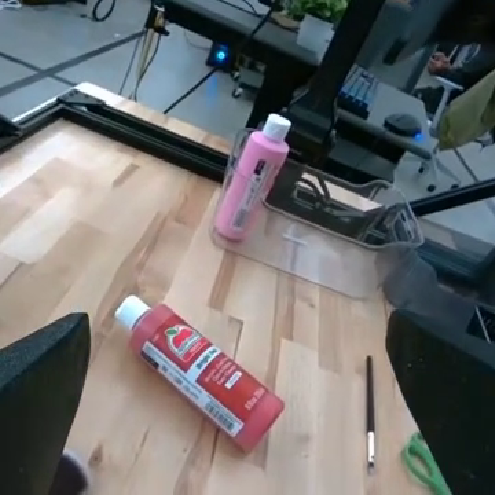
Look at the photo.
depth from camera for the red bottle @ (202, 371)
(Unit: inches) 13.9
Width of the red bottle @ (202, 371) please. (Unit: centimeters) 4.6
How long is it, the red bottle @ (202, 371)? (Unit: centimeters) 13.7
